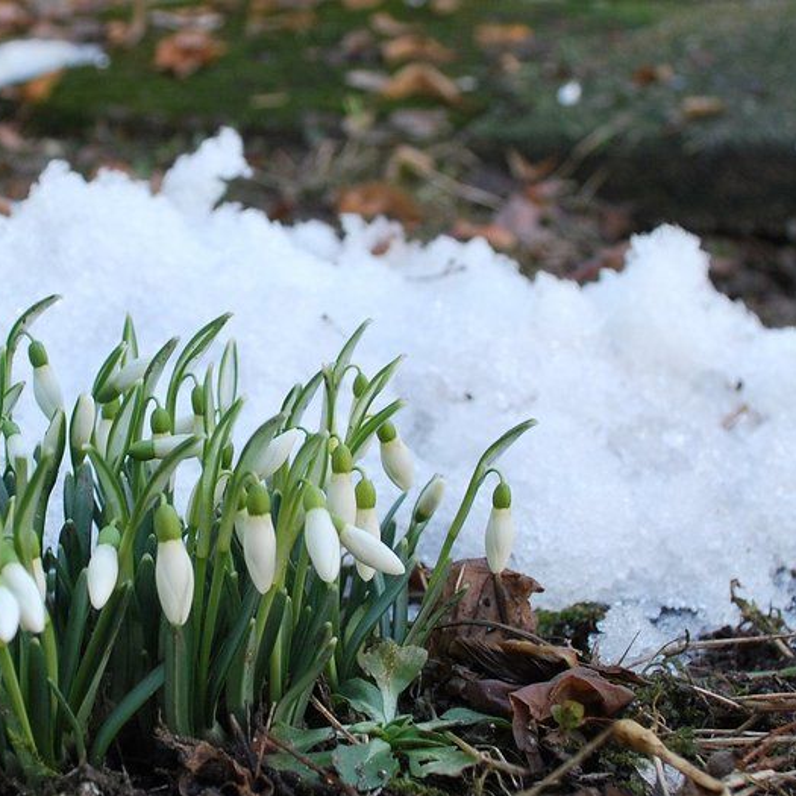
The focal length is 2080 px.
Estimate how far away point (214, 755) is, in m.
0.45
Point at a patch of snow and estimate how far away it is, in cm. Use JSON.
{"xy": [12, 62], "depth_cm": 112.2}
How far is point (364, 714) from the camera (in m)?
0.48
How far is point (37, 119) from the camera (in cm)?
104.8
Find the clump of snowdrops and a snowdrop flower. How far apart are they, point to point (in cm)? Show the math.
Clump of snowdrops: at (129, 557), depth ≈ 43.3 cm
Snowdrop flower: at (173, 567), depth ≈ 41.2 cm
Offset in the image plane ≈ 0.9 cm
Depth offset = 43.3 − 41.2 = 2.1 cm
Straight-line distance = √(offset in the image plane² + depth offset²) = √(0.9² + 2.1²) = 2.3 cm
